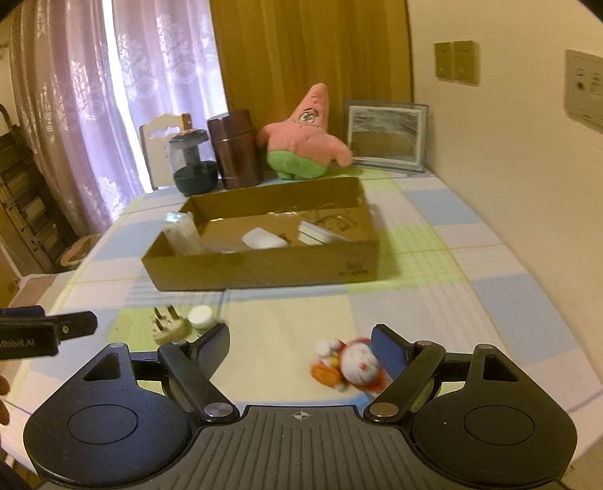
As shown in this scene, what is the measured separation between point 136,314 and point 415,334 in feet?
1.255

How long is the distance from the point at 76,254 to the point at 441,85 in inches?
87.34

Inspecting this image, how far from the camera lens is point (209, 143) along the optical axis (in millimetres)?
653

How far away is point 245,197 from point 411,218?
1.021 ft

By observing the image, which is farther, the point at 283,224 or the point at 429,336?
the point at 283,224

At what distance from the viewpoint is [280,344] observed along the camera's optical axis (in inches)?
12.05

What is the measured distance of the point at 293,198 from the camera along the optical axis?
521 millimetres

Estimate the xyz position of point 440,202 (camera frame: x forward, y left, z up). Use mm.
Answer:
(513, -281, 118)

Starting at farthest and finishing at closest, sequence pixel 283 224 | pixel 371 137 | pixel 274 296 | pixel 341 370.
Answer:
pixel 371 137 > pixel 283 224 > pixel 274 296 > pixel 341 370

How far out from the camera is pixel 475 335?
27.1 cm

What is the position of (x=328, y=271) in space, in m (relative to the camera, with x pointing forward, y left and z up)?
(0.358, -0.034, -0.013)

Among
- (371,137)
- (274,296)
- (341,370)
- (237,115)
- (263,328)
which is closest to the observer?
(341,370)

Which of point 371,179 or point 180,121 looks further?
point 180,121

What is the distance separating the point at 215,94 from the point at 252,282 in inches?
55.09

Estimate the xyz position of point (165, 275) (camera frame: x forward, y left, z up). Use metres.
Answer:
(0.379, 0.198, -0.021)

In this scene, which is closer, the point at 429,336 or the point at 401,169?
the point at 429,336

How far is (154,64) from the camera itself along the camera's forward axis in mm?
1129

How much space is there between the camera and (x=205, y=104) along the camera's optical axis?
1354 millimetres

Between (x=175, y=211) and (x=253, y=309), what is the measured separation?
1.354 ft

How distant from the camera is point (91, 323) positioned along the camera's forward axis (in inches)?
6.59

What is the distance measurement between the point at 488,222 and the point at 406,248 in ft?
0.628

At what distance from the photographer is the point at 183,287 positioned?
393 mm

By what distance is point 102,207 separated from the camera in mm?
1610
